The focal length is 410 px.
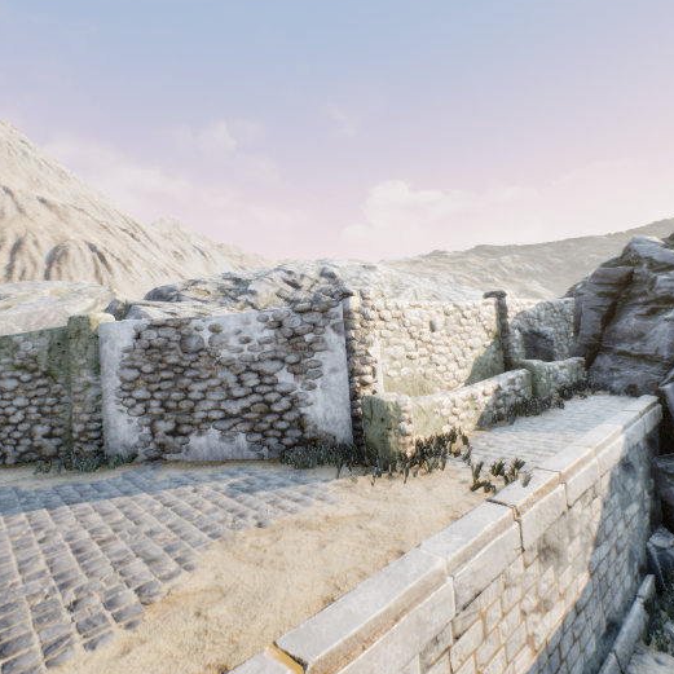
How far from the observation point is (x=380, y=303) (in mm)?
8552

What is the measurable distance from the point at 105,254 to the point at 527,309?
142 ft

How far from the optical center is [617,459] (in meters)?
7.50

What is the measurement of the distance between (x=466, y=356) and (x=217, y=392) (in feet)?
20.1

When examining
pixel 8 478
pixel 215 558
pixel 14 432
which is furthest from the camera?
pixel 14 432

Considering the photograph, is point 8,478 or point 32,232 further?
point 32,232

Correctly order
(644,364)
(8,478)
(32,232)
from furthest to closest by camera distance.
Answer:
1. (32,232)
2. (644,364)
3. (8,478)

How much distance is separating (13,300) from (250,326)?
11.3 meters

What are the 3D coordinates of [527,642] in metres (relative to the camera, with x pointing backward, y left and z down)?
(-4.99, -2.22, 3.54)

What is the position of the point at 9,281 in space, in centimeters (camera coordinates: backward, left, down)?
(-3556, 2762, -479)

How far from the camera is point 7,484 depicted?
825 centimetres

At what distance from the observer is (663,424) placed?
32.4ft

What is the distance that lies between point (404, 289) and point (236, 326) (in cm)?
1210

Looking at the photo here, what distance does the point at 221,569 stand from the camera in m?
4.49

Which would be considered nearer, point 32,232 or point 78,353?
point 78,353

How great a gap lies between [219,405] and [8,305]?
1023 cm

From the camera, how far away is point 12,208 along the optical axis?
45834 mm

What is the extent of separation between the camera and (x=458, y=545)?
4260 millimetres

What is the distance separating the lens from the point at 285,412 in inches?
326

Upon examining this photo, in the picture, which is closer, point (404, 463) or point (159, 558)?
point (159, 558)

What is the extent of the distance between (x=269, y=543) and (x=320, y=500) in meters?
1.26

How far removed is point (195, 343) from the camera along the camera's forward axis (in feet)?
28.5

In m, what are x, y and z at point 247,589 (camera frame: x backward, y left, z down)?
(-4.10, 0.84, 2.38)
